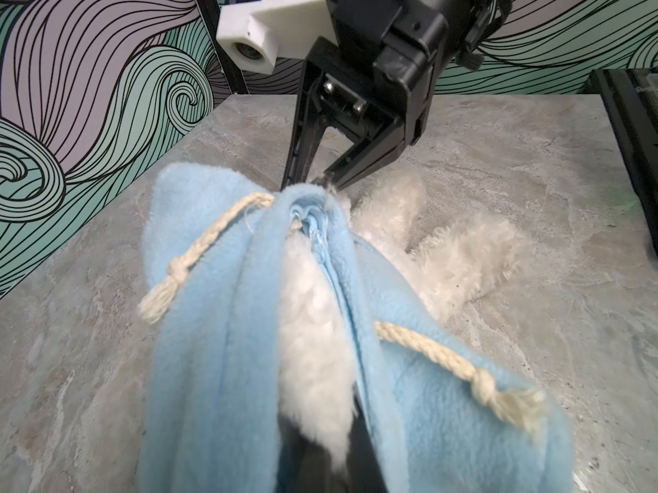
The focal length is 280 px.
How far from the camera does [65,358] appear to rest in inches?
11.58

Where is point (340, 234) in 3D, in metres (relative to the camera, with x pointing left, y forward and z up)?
(-0.004, 0.089, 0.003)

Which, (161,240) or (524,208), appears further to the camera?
(524,208)

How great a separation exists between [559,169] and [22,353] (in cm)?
65.7

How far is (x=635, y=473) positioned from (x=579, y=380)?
5.3 cm

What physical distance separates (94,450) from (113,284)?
0.597 feet

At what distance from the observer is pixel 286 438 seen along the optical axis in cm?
6.2

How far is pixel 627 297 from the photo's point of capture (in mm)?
233

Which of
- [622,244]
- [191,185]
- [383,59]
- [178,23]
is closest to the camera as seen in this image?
[191,185]

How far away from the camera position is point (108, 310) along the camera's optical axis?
325mm

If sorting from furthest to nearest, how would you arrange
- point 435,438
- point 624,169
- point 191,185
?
point 624,169
point 191,185
point 435,438

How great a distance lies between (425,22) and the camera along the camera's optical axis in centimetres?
11.6

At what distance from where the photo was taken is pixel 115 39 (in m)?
0.49

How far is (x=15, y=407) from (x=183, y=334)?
353 mm

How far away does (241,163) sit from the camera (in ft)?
1.56

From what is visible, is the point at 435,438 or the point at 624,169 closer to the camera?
the point at 435,438

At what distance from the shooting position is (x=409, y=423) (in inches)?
3.03

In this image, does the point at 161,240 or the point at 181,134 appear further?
the point at 181,134

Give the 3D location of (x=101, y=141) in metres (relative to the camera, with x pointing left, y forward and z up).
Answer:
(0.397, 0.491, 0.172)

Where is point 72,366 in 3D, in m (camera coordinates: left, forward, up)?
(0.266, 0.287, -0.117)

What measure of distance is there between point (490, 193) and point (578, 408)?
0.22 metres

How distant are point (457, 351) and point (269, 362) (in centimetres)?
5.6

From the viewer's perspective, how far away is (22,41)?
0.40 m
